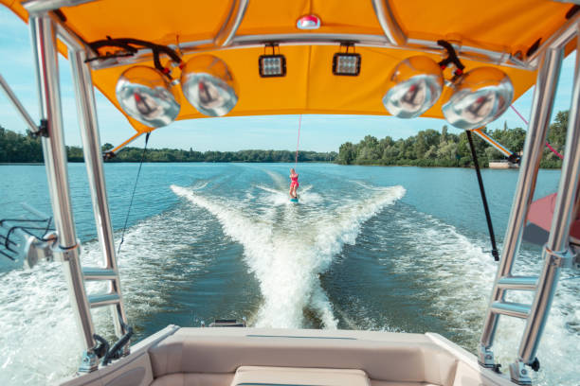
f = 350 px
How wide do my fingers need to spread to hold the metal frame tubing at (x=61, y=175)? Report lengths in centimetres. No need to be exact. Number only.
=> 6
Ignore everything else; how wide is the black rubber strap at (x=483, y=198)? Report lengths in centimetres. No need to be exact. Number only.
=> 3
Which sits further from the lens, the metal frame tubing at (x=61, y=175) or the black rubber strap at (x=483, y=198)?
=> black rubber strap
